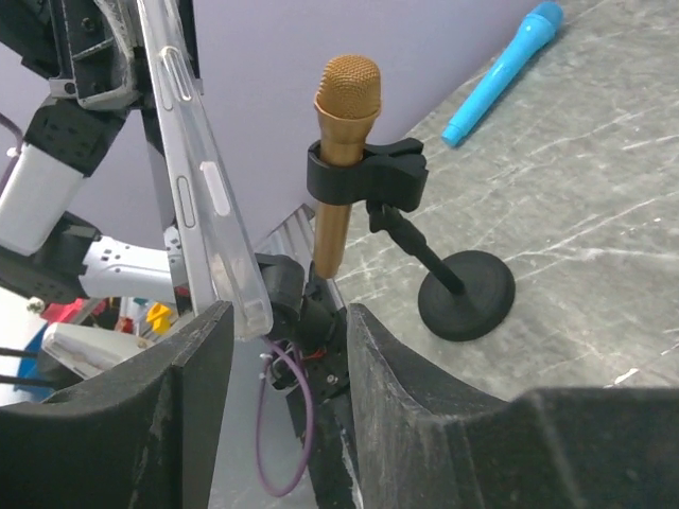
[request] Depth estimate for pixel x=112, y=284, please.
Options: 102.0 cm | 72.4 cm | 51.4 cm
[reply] 51.4 cm
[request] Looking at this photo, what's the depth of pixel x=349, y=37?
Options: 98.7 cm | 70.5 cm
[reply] 70.5 cm
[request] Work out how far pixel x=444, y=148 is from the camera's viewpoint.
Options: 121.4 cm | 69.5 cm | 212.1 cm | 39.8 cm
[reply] 69.5 cm
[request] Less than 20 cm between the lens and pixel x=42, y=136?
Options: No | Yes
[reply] No
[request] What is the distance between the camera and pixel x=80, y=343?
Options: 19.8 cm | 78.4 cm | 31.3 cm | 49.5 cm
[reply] 78.4 cm
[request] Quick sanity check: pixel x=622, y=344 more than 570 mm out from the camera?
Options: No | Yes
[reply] No
